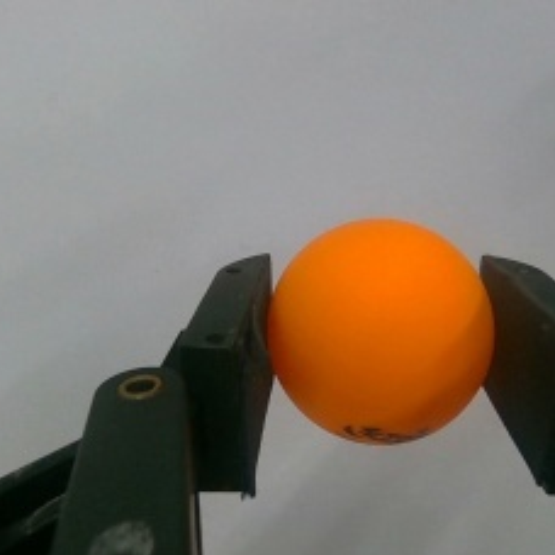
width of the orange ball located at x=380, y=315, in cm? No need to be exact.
4 cm
